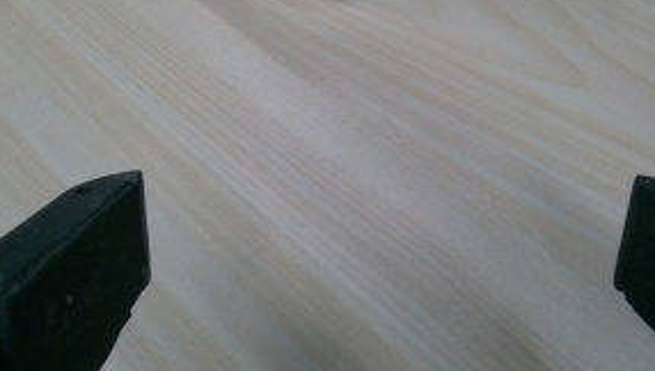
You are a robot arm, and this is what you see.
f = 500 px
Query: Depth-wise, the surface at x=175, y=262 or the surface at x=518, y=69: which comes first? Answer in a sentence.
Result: Pretty sure it's the surface at x=175, y=262.
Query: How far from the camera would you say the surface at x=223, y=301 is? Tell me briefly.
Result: Roughly 132mm from the viewpoint.
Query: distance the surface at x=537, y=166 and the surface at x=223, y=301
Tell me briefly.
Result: About 96mm.
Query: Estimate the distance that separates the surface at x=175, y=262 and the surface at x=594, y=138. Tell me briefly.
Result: Approximately 127mm.
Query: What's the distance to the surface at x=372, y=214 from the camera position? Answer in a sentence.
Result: The depth is 140mm.
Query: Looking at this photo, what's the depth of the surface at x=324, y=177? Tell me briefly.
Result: About 147mm from the camera.
